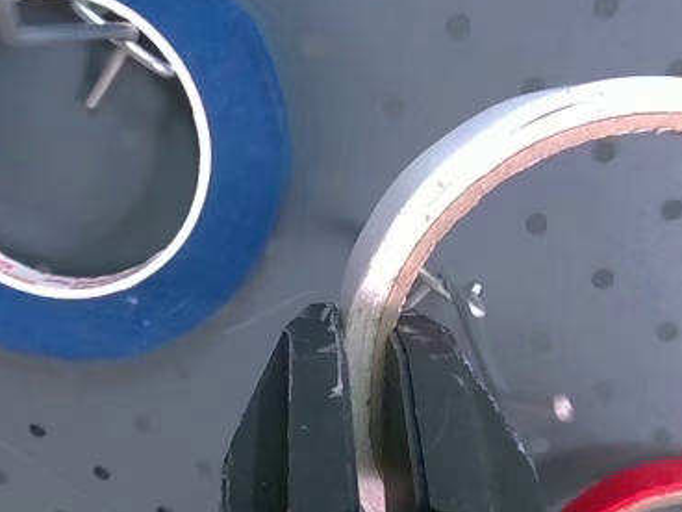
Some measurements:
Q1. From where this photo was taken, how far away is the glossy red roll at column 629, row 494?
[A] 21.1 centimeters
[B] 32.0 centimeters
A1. A

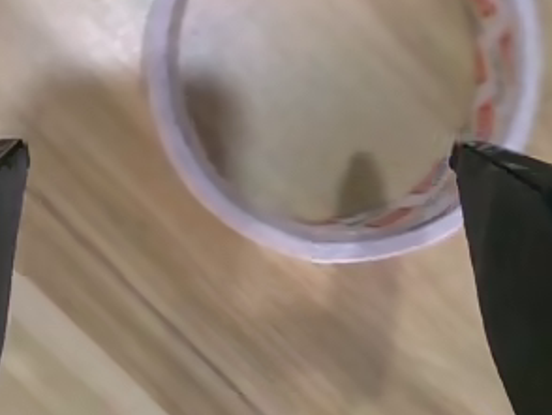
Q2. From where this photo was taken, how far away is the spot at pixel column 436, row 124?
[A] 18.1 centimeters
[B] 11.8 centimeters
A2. A

